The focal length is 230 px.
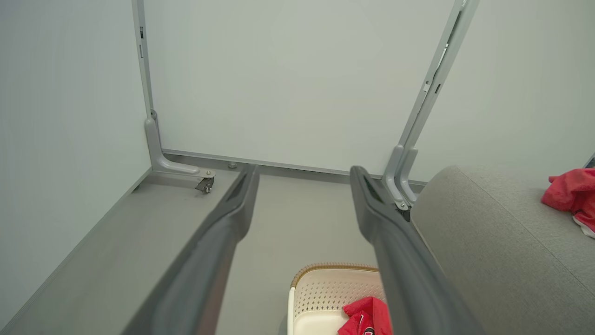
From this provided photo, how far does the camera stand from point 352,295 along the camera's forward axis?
0.527 m

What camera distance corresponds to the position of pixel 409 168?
0.975m

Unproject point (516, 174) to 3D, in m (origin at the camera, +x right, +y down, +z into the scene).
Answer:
(0.567, 0.040, 0.566)

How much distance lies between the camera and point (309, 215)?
827mm

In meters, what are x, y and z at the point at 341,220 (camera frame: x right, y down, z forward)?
(0.164, 0.223, 0.833)

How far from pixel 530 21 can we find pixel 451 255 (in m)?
0.846

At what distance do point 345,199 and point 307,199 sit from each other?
16.5 cm

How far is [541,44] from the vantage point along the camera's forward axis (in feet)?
2.498

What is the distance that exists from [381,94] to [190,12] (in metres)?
0.687

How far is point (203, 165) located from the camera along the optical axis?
97.5cm

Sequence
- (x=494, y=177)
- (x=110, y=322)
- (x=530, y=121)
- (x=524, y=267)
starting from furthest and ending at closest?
(x=530, y=121), (x=494, y=177), (x=110, y=322), (x=524, y=267)

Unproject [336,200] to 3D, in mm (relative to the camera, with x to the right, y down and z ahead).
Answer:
(162, 169, 931)

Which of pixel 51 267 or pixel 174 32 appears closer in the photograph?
pixel 51 267

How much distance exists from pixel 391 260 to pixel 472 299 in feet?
1.923

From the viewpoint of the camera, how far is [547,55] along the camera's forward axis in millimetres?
780

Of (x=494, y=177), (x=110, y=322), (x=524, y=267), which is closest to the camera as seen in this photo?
(x=524, y=267)

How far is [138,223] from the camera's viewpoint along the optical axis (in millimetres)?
676

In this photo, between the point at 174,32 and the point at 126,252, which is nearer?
the point at 126,252

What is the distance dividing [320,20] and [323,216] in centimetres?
65.9

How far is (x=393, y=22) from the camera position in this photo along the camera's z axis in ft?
2.361

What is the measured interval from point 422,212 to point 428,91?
1.510 ft

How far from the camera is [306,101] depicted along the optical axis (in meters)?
0.831

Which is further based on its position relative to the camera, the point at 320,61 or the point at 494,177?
the point at 320,61
